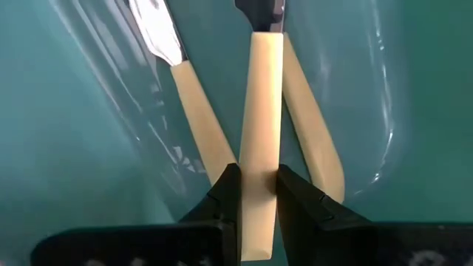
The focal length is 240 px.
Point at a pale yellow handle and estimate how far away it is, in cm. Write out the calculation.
Position in the image: (321, 156)
Endpoints: (293, 124), (322, 114)
Apparent size = √((322 − 293)² + (124 − 114)²) = 31 px
Real size ≈ 1.8 cm
Distance from the camera = focal length × real size / apparent size = 240 × 1.8 / 31 = 13.9 cm
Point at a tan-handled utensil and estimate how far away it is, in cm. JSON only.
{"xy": [155, 14], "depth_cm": 10.7}
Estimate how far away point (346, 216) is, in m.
0.062
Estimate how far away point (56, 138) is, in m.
0.115
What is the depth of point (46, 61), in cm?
10.6
